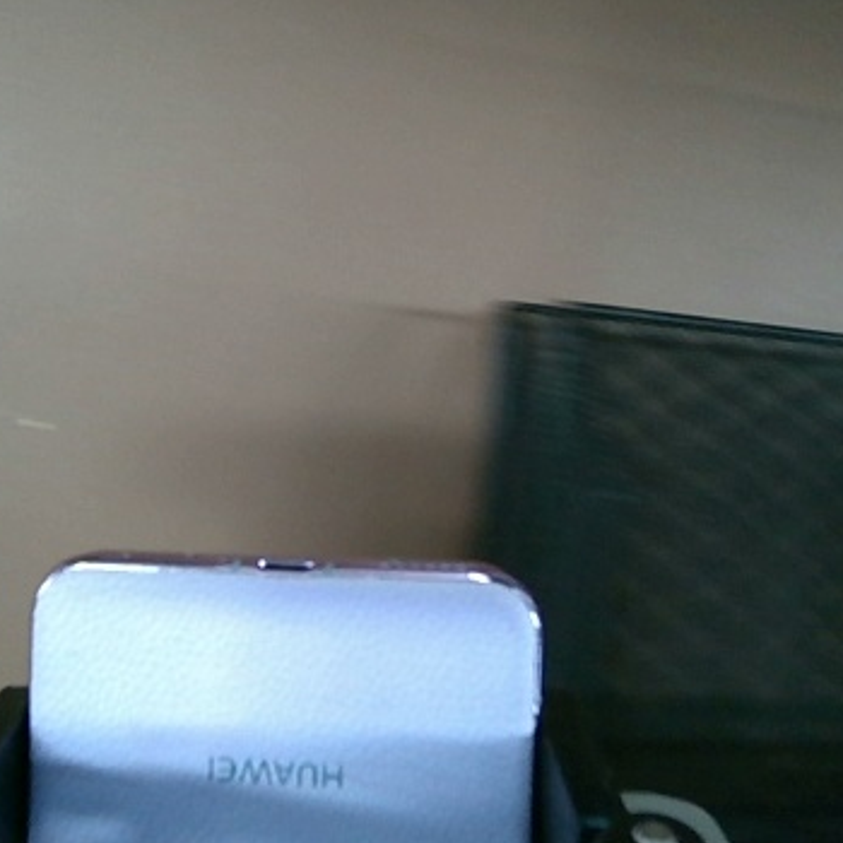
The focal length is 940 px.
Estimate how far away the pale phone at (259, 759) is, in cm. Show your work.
True size ≈ 7.1 cm
Edge pixels: (33, 754), (532, 765)
Size in the image = sqrt((532 - 33)^2 + (765 - 754)^2) = 499 px
Distance = focal length * true size / size in the image = 940 * 7.1 / 499 = 13.4 cm
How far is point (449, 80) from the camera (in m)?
0.35
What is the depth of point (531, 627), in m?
0.13
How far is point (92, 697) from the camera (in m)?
0.13
